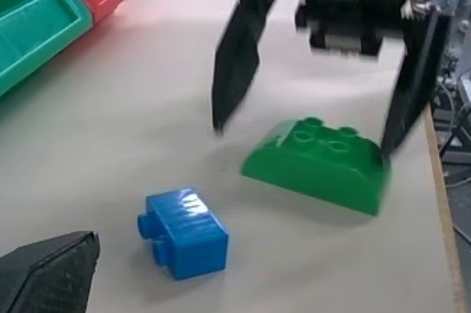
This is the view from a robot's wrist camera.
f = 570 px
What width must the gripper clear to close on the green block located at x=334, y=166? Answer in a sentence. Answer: The physical width of the green block located at x=334, y=166 comes out to 31 mm.
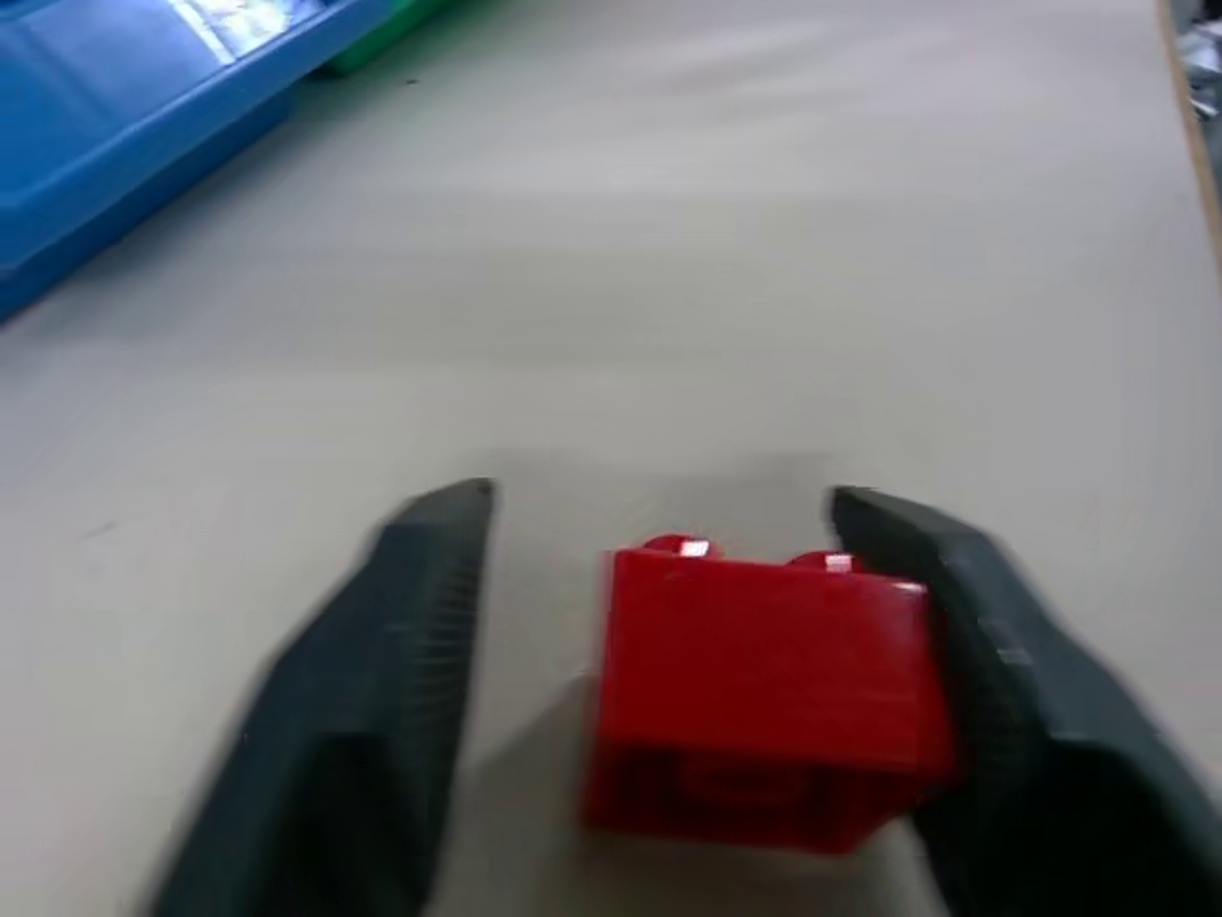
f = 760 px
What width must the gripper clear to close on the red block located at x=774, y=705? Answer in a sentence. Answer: The physical width of the red block located at x=774, y=705 comes out to 33 mm.
